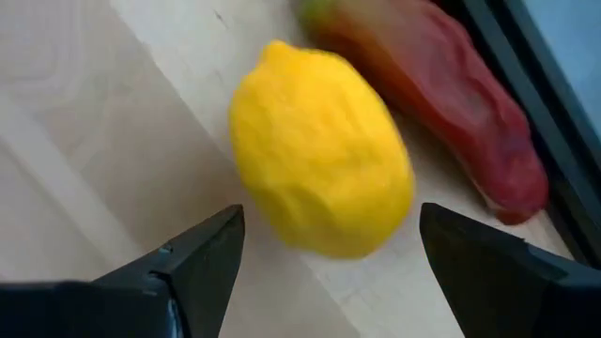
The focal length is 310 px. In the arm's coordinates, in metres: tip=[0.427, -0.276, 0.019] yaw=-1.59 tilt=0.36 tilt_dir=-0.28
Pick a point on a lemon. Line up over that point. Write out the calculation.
Lemon: pixel (319, 150)
Where the gripper would land: (329, 220)
Error right in the image ≈ -0.008 m
Error up in the image ≈ 0.024 m
Image right, in the arm's axes = (cos(yaw), sin(yaw)) = (cos(-1.59), sin(-1.59)) = (-0.019, -1.000)
Image up, in the arm's axes = (-sin(yaw), cos(yaw)) = (1.000, -0.019)
Move = error right · image right + error up · image up = -0.008 · (-0.019, -1.000) + 0.024 · (1.000, -0.019) = (0.024, 0.008) m
Goal = tip + move = (0.427, -0.276) + (0.024, 0.008) = (0.451, -0.268) m
Distance to move = √(0.024² + 0.008²) = 0.025 m
Lined up to begin with (within 0.02 m)? 0.025 ≥ 0.02, so no
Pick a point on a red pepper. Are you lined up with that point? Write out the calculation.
Red pepper: pixel (432, 103)
Where the gripper would land: (329, 220)
Error right in the image ≈ 0.027 m
Error up in the image ≈ 0.039 m
Image right, in the arm's axes = (cos(yaw), sin(yaw)) = (cos(-1.59), sin(-1.59)) = (-0.019, -1.000)
Image up, in the arm's axes = (-sin(yaw), cos(yaw)) = (1.000, -0.019)
Move = error right · image right + error up · image up = 0.027 · (-0.019, -1.000) + 0.039 · (1.000, -0.019) = (0.038, -0.028) m
Goal = tip + move = (0.427, -0.276) + (0.038, -0.028) = (0.465, -0.304) m
Distance to move = √(0.038² + (-0.028)²) = 0.047 m
Lined up (within 0.02 m)? 0.047 ≥ 0.02, so no
